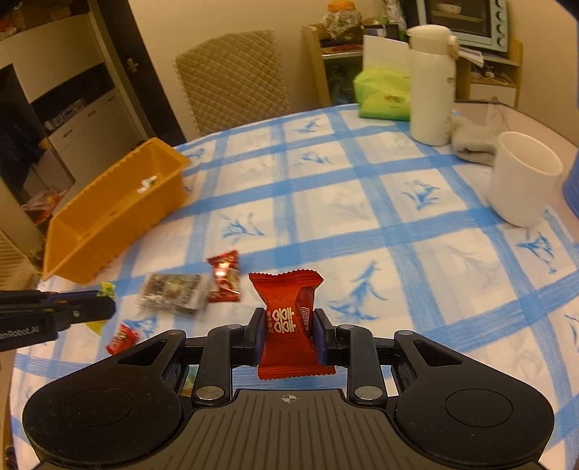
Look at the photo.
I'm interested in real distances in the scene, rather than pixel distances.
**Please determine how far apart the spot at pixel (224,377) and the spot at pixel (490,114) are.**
65.2 centimeters.

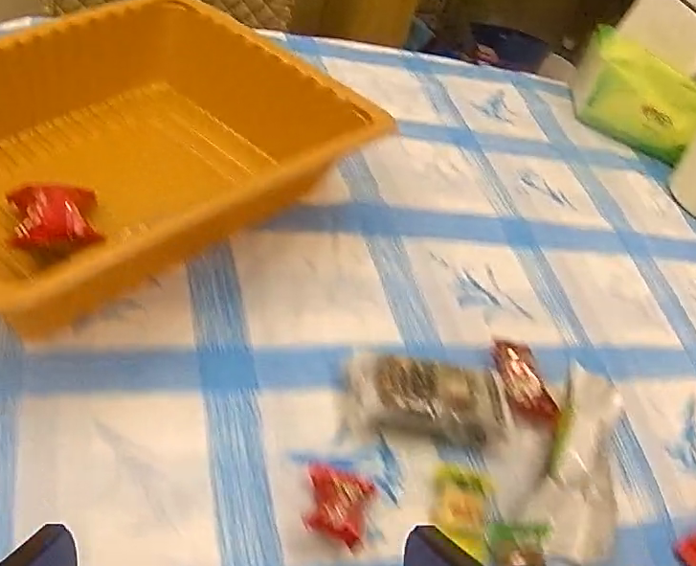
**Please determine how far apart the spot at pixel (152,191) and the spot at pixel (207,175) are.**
4.0 centimeters.

